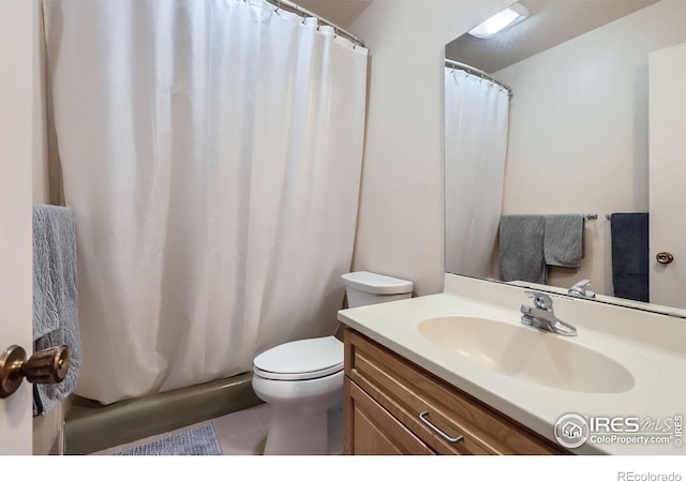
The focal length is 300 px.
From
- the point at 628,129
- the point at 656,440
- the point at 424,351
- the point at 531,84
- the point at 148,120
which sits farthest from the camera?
the point at 148,120

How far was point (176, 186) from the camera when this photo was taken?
1.35 metres

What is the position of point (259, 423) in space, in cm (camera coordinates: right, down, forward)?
(-43, 96, 154)

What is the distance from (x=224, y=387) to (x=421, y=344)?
1.31 meters

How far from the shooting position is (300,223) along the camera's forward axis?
1653mm

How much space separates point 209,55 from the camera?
1.36 m

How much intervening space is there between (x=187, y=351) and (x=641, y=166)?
6.11 ft

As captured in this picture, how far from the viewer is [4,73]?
1.28ft

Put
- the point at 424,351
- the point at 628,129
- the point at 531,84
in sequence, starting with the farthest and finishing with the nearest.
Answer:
the point at 531,84 → the point at 628,129 → the point at 424,351

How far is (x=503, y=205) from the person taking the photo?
1148 mm

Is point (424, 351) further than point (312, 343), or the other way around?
point (312, 343)

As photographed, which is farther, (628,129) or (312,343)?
(312,343)

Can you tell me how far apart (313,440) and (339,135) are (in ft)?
5.14

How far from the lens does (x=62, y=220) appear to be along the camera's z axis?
1018mm

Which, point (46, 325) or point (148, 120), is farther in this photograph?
point (148, 120)

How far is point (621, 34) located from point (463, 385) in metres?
1.06

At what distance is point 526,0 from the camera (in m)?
1.04

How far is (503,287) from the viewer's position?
42.2 inches

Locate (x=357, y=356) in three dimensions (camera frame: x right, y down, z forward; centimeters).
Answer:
(4, 36, 91)

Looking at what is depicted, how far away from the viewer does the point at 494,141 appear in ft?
3.84

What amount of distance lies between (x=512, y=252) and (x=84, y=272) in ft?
5.53

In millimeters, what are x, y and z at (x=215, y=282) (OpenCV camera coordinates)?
(-634, 209, 1473)

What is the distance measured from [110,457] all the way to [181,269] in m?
1.10
